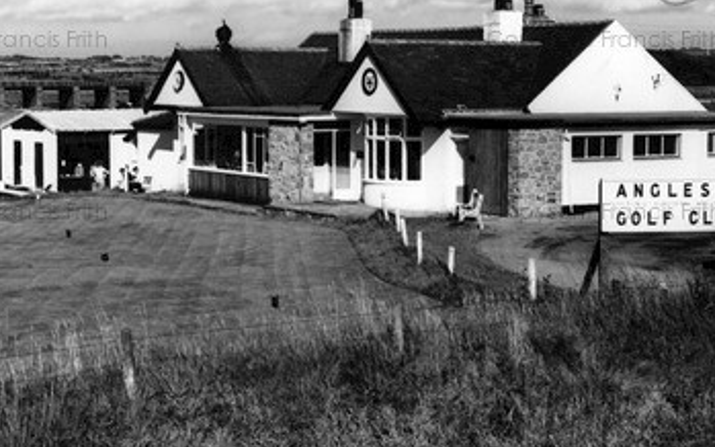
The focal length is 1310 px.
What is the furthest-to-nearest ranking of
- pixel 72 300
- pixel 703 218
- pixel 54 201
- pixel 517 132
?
pixel 54 201, pixel 517 132, pixel 72 300, pixel 703 218

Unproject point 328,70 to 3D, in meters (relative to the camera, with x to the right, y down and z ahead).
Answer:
(-0.92, -4.89, 41.91)

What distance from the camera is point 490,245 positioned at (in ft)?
89.2

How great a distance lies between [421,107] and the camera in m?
33.1

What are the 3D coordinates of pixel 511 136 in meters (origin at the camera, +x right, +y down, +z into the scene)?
(3.73, -2.12, 31.91)

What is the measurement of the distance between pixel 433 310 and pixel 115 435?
527cm

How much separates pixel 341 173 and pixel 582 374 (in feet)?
74.3

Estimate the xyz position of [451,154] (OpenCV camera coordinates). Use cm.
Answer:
(239, -174, 3335)

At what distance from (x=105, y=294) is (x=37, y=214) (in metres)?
15.2

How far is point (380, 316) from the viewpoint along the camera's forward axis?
50.0 feet

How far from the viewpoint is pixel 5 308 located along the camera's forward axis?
67.8ft

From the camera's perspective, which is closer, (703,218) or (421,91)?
(703,218)

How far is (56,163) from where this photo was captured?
44.8 meters

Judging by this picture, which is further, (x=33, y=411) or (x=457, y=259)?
(x=457, y=259)

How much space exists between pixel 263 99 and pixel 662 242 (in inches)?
675

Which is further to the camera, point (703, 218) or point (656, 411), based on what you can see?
point (703, 218)

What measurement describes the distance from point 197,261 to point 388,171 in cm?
943

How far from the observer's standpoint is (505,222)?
3094 cm

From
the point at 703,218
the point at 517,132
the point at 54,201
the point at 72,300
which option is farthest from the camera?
the point at 54,201

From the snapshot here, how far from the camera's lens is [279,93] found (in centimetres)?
4094

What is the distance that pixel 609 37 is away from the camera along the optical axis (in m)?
34.7

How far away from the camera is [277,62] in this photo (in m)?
42.2

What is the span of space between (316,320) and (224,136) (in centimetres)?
2347
